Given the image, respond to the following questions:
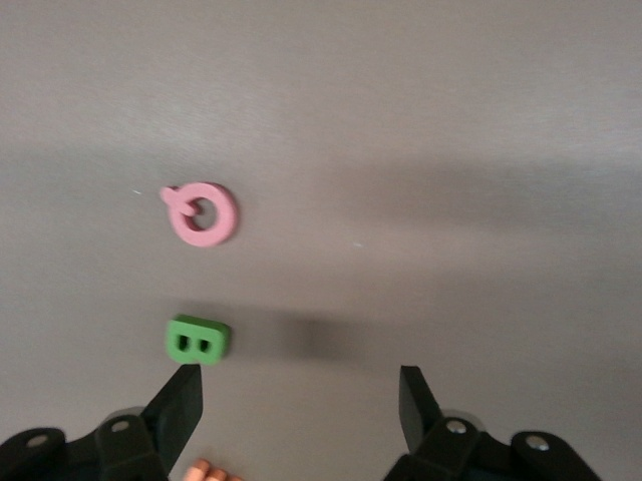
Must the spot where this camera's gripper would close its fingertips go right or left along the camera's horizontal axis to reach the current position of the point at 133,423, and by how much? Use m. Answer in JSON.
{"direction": "left", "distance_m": 0.044}

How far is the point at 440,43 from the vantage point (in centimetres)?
17.7

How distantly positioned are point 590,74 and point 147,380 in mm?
279

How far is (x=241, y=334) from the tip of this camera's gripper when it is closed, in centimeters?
6.4

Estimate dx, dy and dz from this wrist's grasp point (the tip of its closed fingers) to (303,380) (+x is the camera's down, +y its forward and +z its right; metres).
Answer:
(0.014, 0.054, -0.001)

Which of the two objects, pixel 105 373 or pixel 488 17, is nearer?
pixel 488 17

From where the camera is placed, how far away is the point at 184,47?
18.7cm

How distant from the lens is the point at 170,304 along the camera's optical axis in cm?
21.7

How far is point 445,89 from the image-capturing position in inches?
7.11

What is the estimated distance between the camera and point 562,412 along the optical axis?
20.8 cm

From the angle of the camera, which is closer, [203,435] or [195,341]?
[195,341]

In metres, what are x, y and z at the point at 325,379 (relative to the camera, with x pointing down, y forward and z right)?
(0.075, 0.217, 0.001)

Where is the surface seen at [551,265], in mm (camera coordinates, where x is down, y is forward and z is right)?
(10, 193, 113)

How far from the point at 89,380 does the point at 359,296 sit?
6.73 inches

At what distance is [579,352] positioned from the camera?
20.1 cm

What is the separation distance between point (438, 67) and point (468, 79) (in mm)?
15

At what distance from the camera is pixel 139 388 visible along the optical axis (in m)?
0.23

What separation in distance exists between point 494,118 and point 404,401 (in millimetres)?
133

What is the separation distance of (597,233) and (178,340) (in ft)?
0.73

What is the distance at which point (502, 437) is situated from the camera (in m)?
0.21

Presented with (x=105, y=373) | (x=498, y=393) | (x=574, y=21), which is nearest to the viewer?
(x=574, y=21)

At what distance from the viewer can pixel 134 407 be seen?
23.2cm

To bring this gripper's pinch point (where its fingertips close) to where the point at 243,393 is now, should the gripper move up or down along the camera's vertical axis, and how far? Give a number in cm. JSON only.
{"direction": "down", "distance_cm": 2.4}

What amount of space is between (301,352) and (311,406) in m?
0.03

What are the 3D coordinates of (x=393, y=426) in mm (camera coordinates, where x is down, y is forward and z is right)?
(103, 219, 39)

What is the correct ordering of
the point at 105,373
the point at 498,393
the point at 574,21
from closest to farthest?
1. the point at 574,21
2. the point at 498,393
3. the point at 105,373
